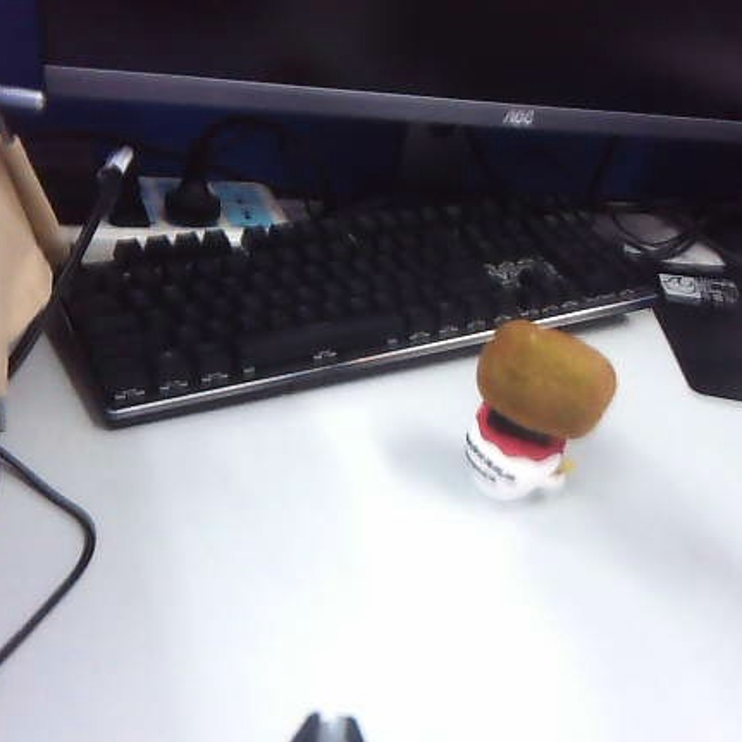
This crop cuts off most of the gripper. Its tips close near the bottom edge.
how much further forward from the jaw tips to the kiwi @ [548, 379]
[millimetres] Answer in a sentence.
Looking down the gripper's axis, the fingertips are behind the kiwi @ [548, 379] by 283 millimetres.
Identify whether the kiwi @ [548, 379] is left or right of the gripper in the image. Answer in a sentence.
With respect to the fingers, the kiwi @ [548, 379] is located on the right.
